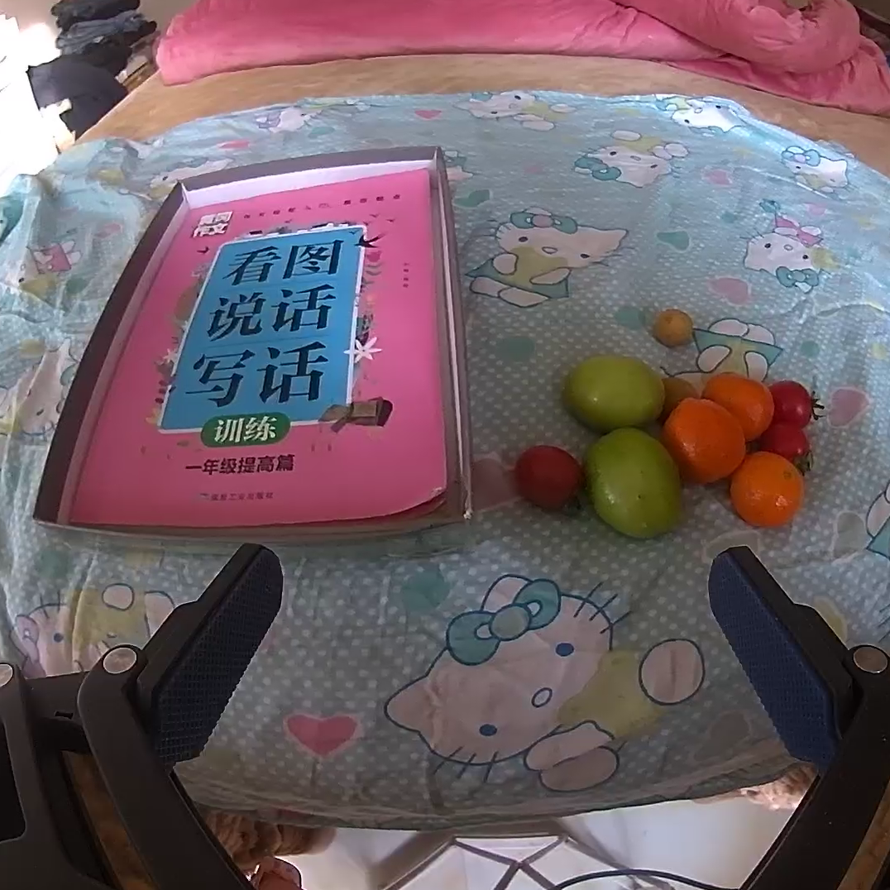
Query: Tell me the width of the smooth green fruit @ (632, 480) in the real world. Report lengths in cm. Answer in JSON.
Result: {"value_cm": 4.2}
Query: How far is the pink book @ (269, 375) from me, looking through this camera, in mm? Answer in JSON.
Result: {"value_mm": 261}
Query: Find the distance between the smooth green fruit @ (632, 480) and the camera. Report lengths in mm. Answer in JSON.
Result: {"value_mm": 218}
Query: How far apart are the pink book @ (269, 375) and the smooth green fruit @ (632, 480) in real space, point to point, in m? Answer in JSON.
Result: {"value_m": 0.196}
